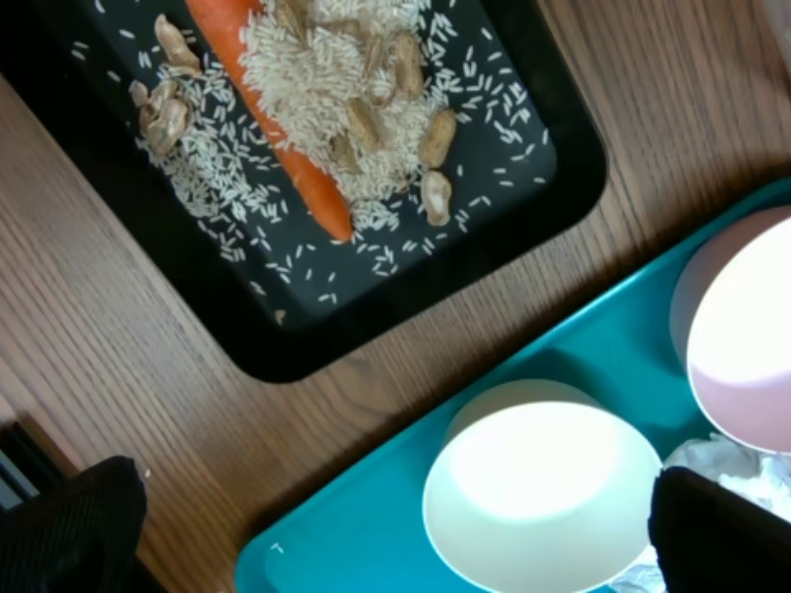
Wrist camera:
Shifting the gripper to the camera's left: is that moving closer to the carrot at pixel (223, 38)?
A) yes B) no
A)
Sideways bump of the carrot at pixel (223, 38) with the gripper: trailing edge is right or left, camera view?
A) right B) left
A)
